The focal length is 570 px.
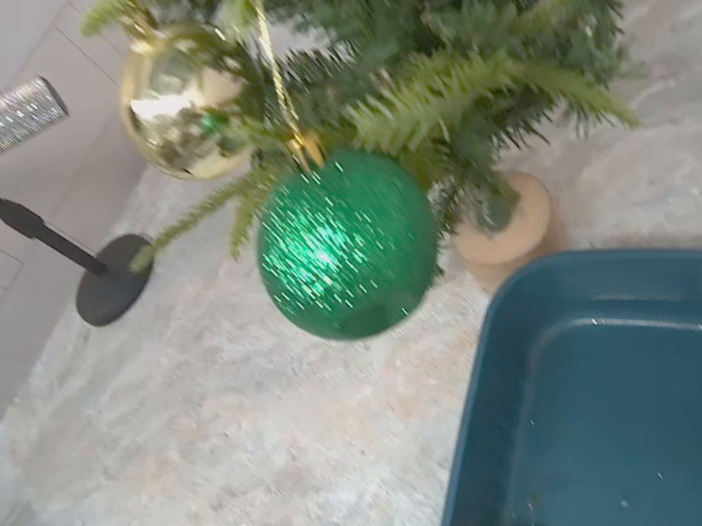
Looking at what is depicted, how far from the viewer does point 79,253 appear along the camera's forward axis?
689 mm

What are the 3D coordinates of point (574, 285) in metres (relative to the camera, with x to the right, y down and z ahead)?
(0.144, 0.014, 0.358)

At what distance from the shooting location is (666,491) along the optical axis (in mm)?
318

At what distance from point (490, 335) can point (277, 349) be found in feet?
0.77

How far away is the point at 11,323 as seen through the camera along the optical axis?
780mm

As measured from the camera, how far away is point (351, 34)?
0.23 m

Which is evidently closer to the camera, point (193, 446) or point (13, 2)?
point (193, 446)

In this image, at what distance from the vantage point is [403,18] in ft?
0.73

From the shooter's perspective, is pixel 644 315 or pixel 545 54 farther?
pixel 644 315

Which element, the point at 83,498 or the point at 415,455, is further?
the point at 83,498

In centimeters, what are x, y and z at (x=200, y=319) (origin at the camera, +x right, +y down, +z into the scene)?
(-15.6, 5.6, 60.6)

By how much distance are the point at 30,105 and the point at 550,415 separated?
0.53 metres

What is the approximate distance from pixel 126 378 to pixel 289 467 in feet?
0.82

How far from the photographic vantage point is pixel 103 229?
852 millimetres

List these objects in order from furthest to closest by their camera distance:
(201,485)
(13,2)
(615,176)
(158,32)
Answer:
(13,2) → (201,485) → (615,176) → (158,32)

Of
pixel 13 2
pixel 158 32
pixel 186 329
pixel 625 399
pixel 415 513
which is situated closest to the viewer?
pixel 158 32

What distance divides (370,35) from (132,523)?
1.550 feet

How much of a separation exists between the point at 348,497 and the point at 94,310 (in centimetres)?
41.4

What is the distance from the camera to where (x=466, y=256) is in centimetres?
41.3

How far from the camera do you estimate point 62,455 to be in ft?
2.03

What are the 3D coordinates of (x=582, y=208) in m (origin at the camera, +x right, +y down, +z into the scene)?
(0.179, -0.038, 0.429)

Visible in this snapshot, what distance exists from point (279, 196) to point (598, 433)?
0.911 feet

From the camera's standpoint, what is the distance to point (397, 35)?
0.22 meters
